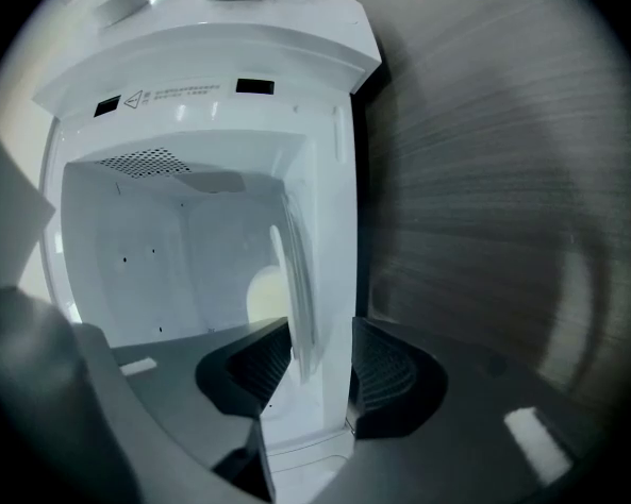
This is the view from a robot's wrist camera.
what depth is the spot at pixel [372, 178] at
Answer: The camera sees the spot at pixel [372, 178] at a depth of 106 mm.
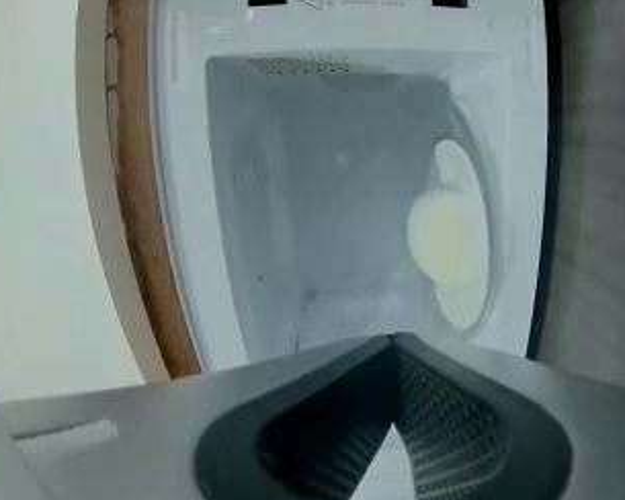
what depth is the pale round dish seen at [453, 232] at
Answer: The camera sees the pale round dish seen at [453, 232] at a depth of 218 mm.
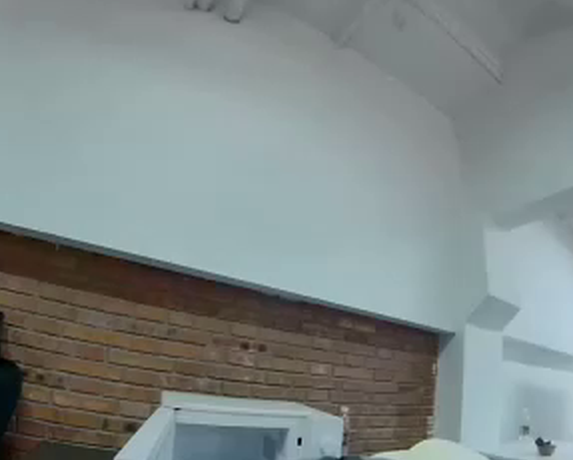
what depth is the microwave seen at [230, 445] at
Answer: The camera sees the microwave seen at [230, 445] at a depth of 792 mm.
